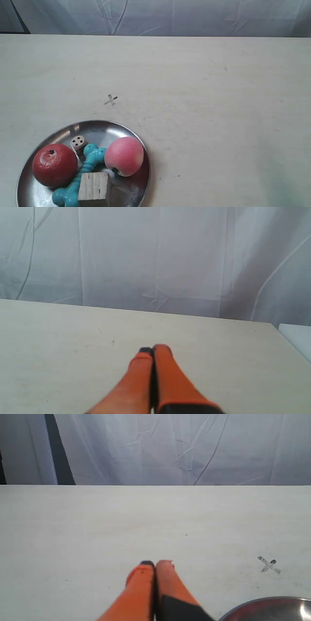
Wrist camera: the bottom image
For the fingers to line up with the plate seen at [250, 609], the hand should shift 11.7 cm to the right.
The camera sees the plate seen at [250, 609] at a depth of 32.5 cm.
